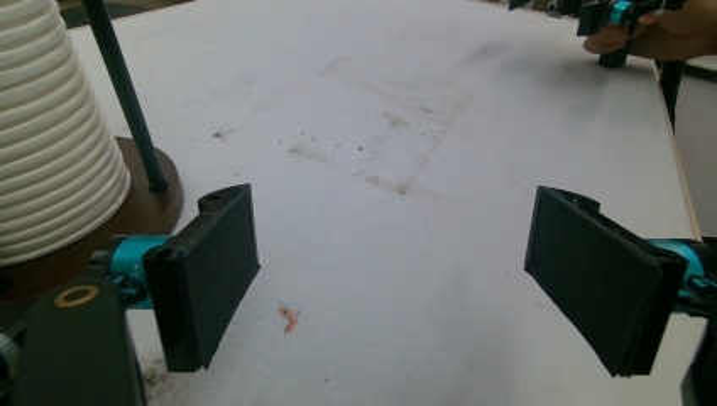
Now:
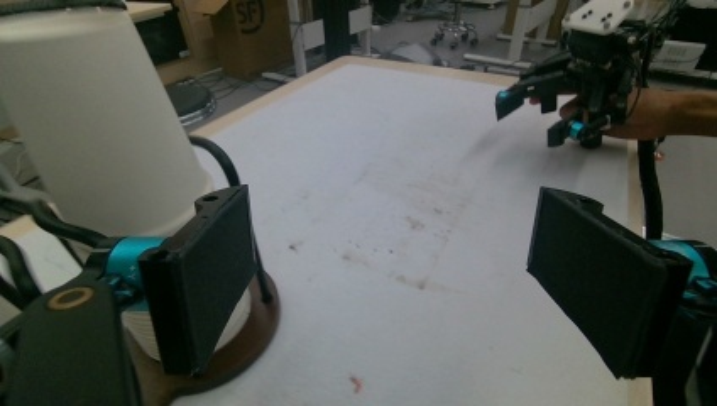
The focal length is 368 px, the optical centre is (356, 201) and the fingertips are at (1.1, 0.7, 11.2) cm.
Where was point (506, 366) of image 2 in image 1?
[530, 298]
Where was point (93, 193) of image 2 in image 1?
out of view
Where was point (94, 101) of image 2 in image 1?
out of view
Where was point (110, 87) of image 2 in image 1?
out of view
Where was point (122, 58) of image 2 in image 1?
out of view
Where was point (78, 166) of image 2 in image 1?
out of view
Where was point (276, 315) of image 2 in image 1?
[171, 210]
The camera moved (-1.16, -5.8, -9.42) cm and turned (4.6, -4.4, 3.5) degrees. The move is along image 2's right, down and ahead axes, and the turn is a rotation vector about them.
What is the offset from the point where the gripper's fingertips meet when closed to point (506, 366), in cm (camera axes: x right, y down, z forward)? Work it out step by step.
Match in image 1: (530, 298)
Lens distortion: small
With the camera's turn undone = (530, 298) rotated by (-4.6, 4.4, -3.5) degrees = (578, 323)
Disparity in x = 578 - 506 = 72 px
Pixels from centre = 578 - 356 = 222 px
Depth = (focal length * move right - pixels from centre * move ahead) / disparity = (368 * (-1.16) - 222 * (-9.42)) / 72 = (-426.88 - (-2091.24)) / 72 = 1664.36 / 72 = 23.1 cm
Right of the camera: about 9.5 cm
Down from the camera: about 10.5 cm
Offset = (right, down, depth) - fingertips = (9.5, 10.5, 23.1) - (1.1, 0.7, 11.2) = (8.4, 9.8, 11.9) cm
Would closing now pinch that exact spot? no
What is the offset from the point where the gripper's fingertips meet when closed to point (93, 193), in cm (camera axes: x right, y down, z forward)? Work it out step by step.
Match in image 1: out of view, so can't triangulate
Estimated depth: about 15.6 cm
Right of the camera: about -11.3 cm
Down from the camera: about -0.3 cm
Offset = (right, down, depth) - fingertips = (-11.3, -0.3, 15.6) - (1.1, 0.7, 11.2) = (-12.4, -1.0, 4.4) cm
Would closing now pinch that exact spot? no
